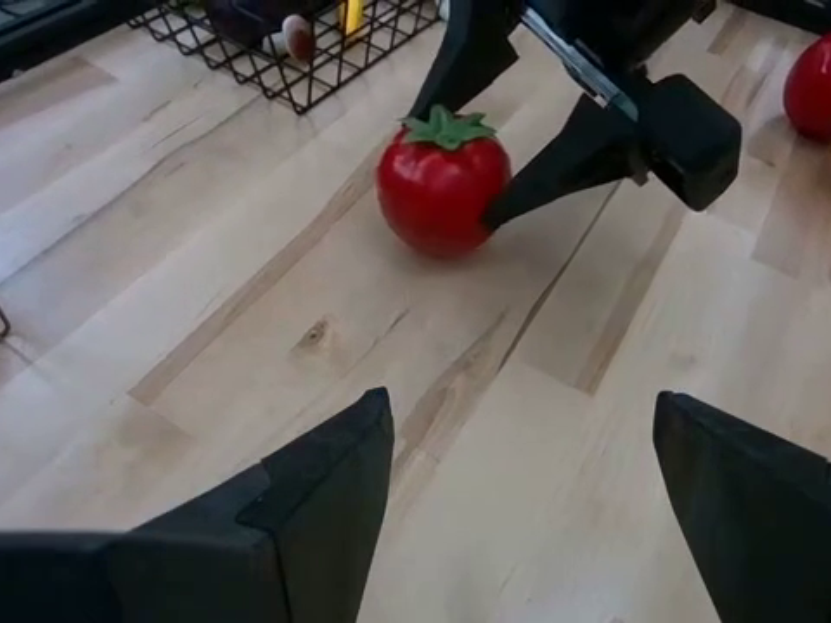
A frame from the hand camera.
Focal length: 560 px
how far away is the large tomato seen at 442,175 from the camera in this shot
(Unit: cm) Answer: 25.6
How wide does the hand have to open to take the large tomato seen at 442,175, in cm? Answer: 5.6
